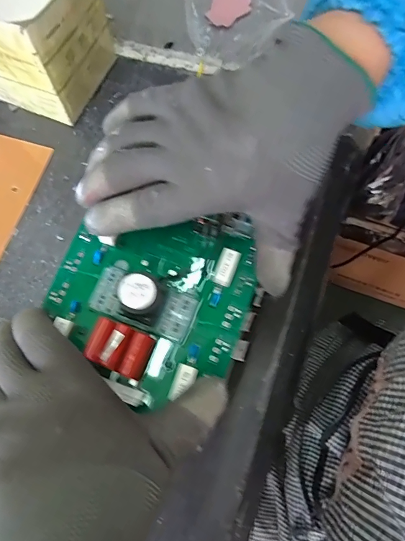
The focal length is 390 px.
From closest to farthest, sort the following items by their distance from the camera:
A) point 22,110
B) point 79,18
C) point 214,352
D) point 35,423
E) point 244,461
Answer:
point 35,423 → point 214,352 → point 244,461 → point 79,18 → point 22,110

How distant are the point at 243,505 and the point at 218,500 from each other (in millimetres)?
23

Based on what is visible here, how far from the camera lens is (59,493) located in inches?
5.81

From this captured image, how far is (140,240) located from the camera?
26.2cm

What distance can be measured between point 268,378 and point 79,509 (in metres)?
0.206

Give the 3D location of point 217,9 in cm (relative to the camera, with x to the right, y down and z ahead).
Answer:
(1.7, -31.0, 47.7)

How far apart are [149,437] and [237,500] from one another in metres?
0.151

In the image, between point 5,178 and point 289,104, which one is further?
point 5,178

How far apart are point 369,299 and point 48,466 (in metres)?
1.173

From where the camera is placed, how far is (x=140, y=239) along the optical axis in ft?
0.860

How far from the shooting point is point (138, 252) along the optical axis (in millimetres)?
259

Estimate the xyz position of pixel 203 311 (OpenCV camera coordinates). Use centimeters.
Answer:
(0.0, 2.7, 24.3)

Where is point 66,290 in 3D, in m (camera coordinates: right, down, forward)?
(-0.090, 0.014, 0.251)

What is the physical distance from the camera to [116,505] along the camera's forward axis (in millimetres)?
148

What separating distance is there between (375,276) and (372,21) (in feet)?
2.967

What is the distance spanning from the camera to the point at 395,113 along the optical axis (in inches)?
9.54

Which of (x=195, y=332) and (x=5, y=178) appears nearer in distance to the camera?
(x=195, y=332)

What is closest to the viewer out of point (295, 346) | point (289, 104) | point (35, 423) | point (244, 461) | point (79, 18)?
point (35, 423)

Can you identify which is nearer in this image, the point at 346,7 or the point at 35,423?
the point at 35,423

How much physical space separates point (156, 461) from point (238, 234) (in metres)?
0.151

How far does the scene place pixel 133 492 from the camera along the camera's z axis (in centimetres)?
15.8

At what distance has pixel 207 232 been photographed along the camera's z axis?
26.5 cm

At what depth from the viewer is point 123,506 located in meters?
0.150
